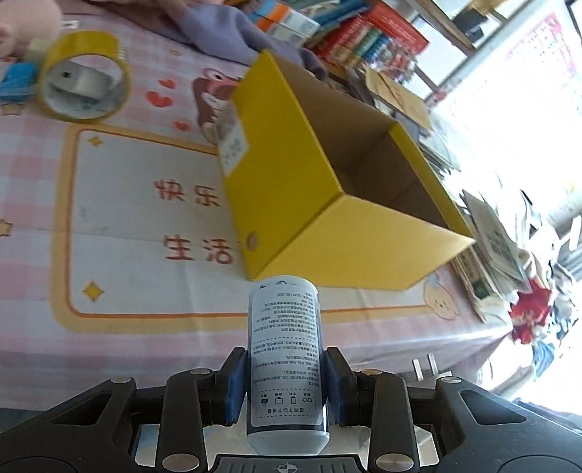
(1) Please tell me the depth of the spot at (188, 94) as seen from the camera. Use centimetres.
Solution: The spot at (188, 94) sits about 44.1 centimetres away.
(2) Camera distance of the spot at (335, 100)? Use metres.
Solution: Roughly 0.439 metres from the viewpoint.
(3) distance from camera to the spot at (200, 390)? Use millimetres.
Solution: 95 millimetres, roughly.
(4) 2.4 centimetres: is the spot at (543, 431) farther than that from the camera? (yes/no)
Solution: Yes
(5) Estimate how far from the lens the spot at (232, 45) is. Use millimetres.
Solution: It's roughly 556 millimetres from the lens.
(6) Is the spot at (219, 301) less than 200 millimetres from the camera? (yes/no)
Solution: No
